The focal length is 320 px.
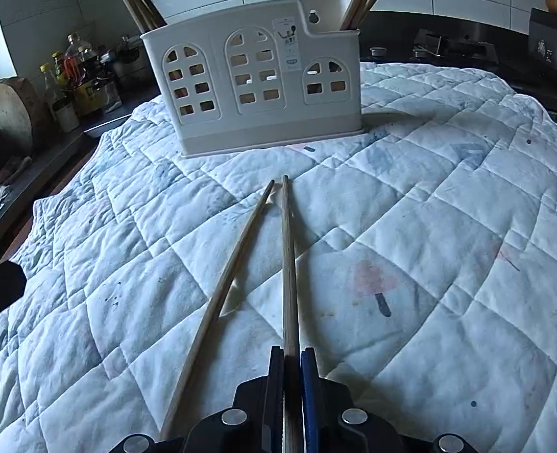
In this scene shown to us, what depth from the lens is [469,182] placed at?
218 mm

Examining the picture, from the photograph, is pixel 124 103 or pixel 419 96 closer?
pixel 419 96

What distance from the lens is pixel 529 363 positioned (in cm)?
10.5

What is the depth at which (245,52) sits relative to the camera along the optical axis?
9.64 inches

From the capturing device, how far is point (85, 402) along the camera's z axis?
0.428 ft

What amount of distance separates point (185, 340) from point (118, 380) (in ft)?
0.15

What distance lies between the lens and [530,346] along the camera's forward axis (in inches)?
4.38

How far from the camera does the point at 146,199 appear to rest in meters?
0.27

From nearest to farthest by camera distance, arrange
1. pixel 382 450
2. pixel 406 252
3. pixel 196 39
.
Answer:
pixel 382 450
pixel 406 252
pixel 196 39

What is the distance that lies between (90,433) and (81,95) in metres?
0.95

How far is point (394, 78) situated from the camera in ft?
1.46

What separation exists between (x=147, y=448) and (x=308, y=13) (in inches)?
13.71

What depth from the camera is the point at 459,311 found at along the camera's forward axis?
137mm

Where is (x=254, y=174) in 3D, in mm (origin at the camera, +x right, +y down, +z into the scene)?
(-20, -44, 264)

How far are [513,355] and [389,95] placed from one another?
14.25 inches

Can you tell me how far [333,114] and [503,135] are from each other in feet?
0.64

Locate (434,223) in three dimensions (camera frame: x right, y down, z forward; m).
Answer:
(0.101, -0.005, 0.188)

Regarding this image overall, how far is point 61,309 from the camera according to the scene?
189mm

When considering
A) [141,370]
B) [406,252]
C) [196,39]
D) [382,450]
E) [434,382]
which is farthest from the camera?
[196,39]

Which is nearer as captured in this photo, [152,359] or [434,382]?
[434,382]

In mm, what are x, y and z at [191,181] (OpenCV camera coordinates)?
(-79, -42, 278)

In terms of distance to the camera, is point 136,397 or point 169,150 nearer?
point 136,397

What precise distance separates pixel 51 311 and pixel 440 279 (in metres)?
0.27
